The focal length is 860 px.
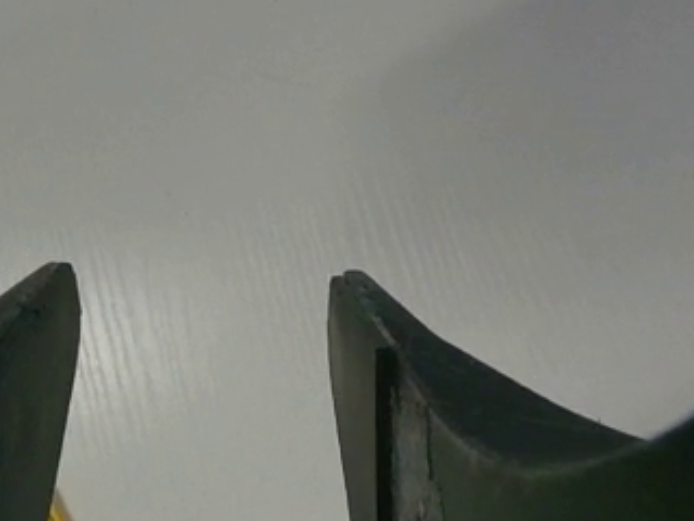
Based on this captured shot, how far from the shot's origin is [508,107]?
0.906 ft

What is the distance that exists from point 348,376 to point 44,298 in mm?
45

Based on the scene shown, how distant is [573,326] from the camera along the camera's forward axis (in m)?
0.261

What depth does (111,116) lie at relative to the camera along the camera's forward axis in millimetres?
313

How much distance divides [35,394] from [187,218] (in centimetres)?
18.7

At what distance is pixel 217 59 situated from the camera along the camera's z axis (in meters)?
0.305

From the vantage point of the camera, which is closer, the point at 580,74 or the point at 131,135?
the point at 580,74

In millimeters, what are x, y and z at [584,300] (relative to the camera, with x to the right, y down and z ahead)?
(68, 11, 262)

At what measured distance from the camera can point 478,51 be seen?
11.09 inches

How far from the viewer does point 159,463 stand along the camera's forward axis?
0.938 feet

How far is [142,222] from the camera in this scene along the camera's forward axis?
30.2 centimetres

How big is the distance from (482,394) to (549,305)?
0.178m

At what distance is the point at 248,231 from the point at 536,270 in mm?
94

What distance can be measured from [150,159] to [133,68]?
0.125 ft

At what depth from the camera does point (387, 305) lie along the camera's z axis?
0.405ft

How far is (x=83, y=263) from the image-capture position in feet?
1.003

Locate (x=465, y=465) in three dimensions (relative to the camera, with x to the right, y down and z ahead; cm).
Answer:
(0.9, 1.5, 6.8)

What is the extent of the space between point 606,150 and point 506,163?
2.9 cm

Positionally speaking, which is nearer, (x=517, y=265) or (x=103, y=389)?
(x=517, y=265)

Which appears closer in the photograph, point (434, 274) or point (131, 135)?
point (434, 274)

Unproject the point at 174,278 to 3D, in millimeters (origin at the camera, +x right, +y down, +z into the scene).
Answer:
(-60, 6, 295)
